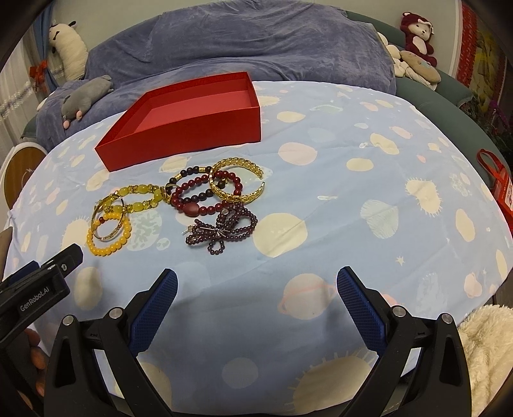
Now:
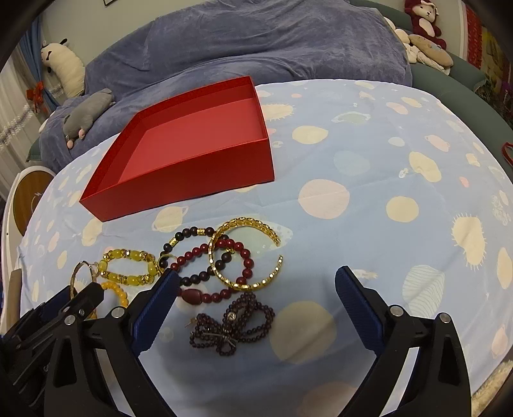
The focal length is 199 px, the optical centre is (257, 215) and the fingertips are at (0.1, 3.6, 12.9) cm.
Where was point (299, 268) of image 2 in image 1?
[277, 191]
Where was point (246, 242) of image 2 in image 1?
[237, 174]
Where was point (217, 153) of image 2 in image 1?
[217, 115]
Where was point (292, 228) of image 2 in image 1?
[272, 169]
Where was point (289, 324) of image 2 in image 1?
[269, 227]
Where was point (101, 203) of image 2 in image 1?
[113, 154]
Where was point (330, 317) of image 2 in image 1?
[302, 222]
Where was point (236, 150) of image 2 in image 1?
[233, 114]
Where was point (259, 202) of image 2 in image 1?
[248, 152]
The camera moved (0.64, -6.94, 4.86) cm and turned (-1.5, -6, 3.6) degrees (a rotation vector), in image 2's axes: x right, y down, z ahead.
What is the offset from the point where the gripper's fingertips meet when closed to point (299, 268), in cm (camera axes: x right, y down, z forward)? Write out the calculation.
Match in image 1: (277, 191)
Lens distortion: small
Corrected for the turn = (277, 191) rotated by (1.5, 6, -3.6) degrees = (297, 183)
Disparity in y = 183 - 268 = -85 px
Pixels from centre = 183 - 215 = -32 px
Depth = (focal length · move down - pixels from centre · move ahead) / disparity = (199 · (-6.94) - (-32) · 4.86) / (-85) = (-1381.06 - (-155.52)) / (-85) = -1225.54 / (-85) = 14.4 cm
Right of the camera ≈ 3.2 cm
Down from the camera ≈ 3.9 cm
From the fingertips = (right, down, depth) - fingertips = (3.2, 3.9, 14.4) - (0.1, 3.6, 12.9) = (3.1, 0.3, 1.5) cm
Would the fingertips close on that exact spot? maybe
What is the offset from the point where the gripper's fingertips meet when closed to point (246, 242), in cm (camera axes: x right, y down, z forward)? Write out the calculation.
Match in image 1: (237, 174)
Lens distortion: small
Corrected for the turn = (237, 174) rotated by (1.5, 6, -3.6) degrees = (255, 169)
Disparity in y = 169 - 242 = -73 px
Pixels from centre = 169 - 215 = -46 px
Depth = (focal length · move down - pixels from centre · move ahead) / disparity = (199 · (-6.94) - (-46) · 4.86) / (-73) = (-1381.06 - (-223.56)) / (-73) = -1157.5 / (-73) = 15.9 cm
Right of the camera = (x - centre x) · depth / focal length = (246 - 257) · 15.9 / 199 = -0.9 cm
Down from the camera = (y - centre y) · depth / focal length = (242 - 215) · 15.9 / 199 = 2.2 cm
From the fingertips = (right, down, depth) - fingertips = (-0.9, 2.2, 15.9) - (0.1, 3.6, 12.9) = (-1.0, -1.4, 3.0) cm
Would the fingertips close on that exact spot? no
